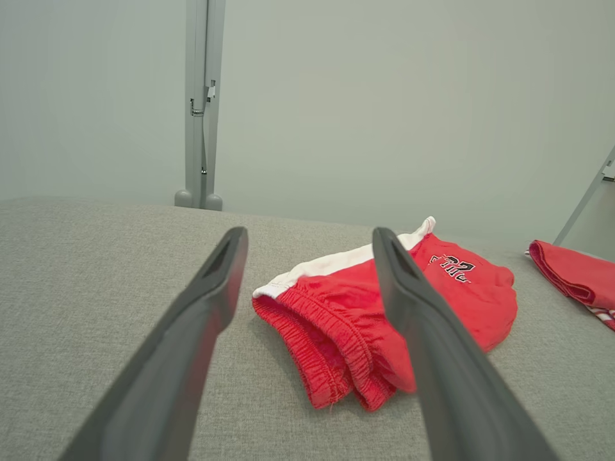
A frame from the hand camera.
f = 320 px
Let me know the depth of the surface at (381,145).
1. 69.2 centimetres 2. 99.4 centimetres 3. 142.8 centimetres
1
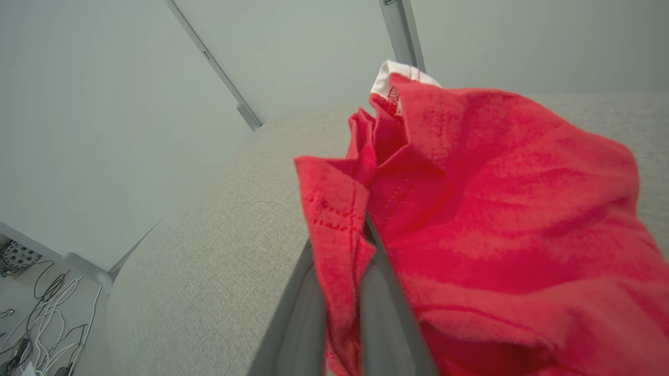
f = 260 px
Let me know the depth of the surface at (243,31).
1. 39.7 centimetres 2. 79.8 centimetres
2
